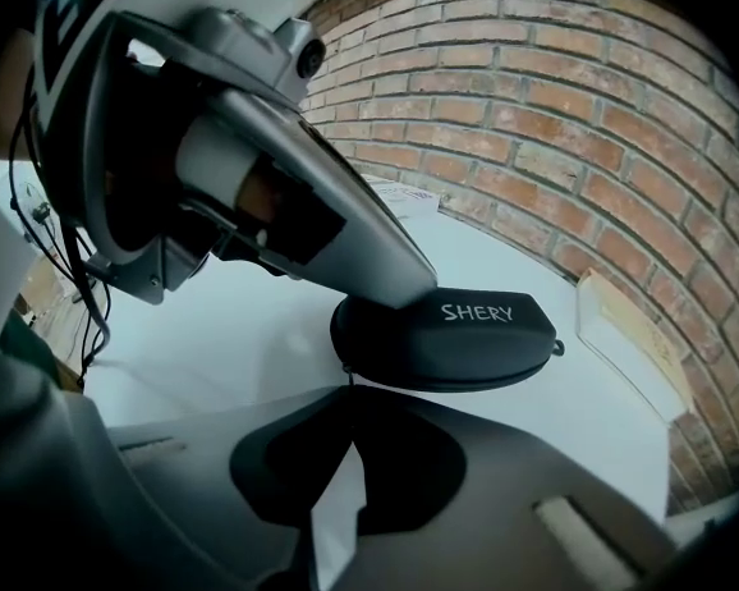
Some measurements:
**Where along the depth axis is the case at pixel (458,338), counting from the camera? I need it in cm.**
10.8

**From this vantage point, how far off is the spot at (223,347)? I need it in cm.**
13.1

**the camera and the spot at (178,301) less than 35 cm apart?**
yes

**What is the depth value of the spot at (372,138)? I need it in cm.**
44.2

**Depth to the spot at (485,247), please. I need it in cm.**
30.2

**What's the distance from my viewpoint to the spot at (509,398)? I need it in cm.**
12.1

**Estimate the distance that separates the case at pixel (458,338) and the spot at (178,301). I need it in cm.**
26.8

